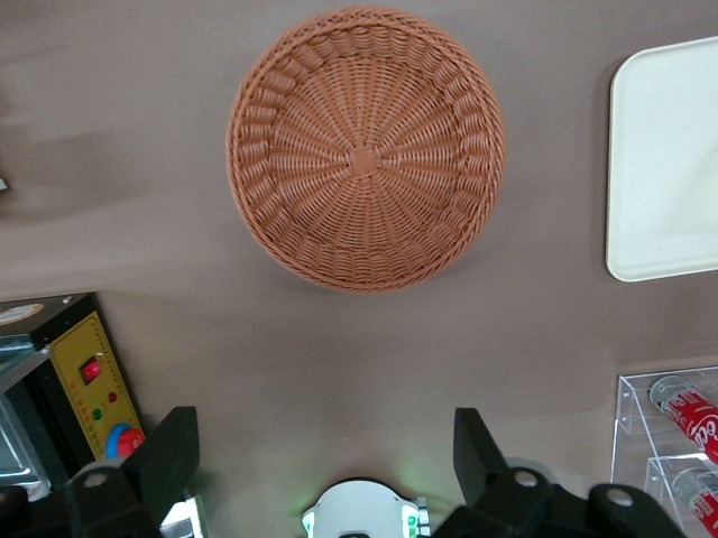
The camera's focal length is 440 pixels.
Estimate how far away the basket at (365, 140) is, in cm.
45.4
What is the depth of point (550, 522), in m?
0.097
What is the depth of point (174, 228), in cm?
54.4
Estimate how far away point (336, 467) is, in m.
0.679
